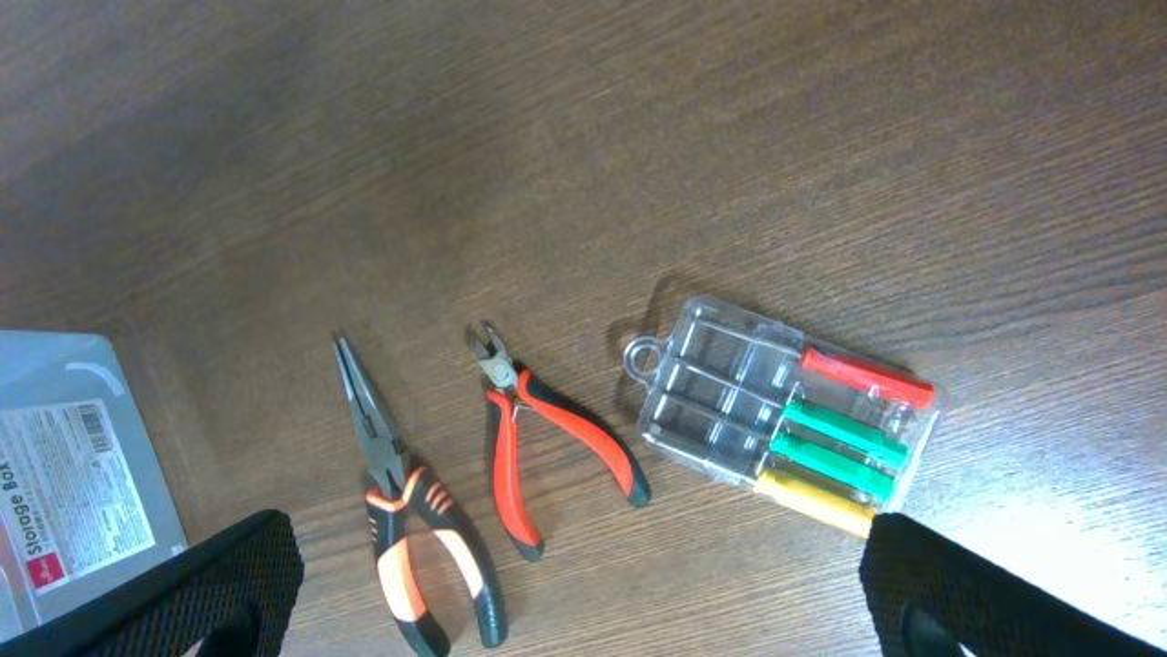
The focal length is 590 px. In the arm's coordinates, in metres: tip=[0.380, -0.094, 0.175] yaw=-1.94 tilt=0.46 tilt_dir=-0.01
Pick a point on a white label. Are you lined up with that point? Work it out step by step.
White label: pixel (70, 502)
Spot straight below the gripper: (648, 402)
Gap right in the picture ≈ -0.256 m
Gap up in the picture ≈ -0.045 m
Picture right, in the arm's axes = (cos(yaw), sin(yaw)) = (cos(-1.94), sin(-1.94)) = (-0.361, -0.933)
Picture up, in the arm's axes = (-sin(yaw), cos(yaw)) = (0.933, -0.361)
Move = gap right × picture right + gap up × picture up = -0.256 × (-0.361, -0.933) + (-0.045) × (0.933, -0.361) = (0.050, 0.255) m
New position = tip + move = (0.380, -0.094) + (0.050, 0.255) = (0.430, 0.161) m
Length of the move = √(0.050² + 0.255²) = 0.260 m
Lined up (within 0.02 m)? 0.260 ≥ 0.02, so no
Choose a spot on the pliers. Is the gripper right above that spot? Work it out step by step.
Pliers: pixel (516, 389)
Spot straight below the gripper: (648, 402)
Gap right in the picture ≈ -0.061 m
Gap up in the picture ≈ 0.005 m
Picture right, in the arm's axes = (cos(yaw), sin(yaw)) = (cos(-1.94), sin(-1.94)) = (-0.361, -0.933)
Picture up, in the arm's axes = (-sin(yaw), cos(yaw)) = (0.933, -0.361)
Move = gap right × picture right + gap up × picture up = -0.061 × (-0.361, -0.933) + 0.005 × (0.933, -0.361) = (0.027, 0.055) m
New position = tip + move = (0.380, -0.094) + (0.027, 0.055) = (0.407, -0.039) m
Length of the move = √(0.027² + 0.055²) = 0.061 m
Lined up (within 0.02 m)? 0.061 ≥ 0.02, so no
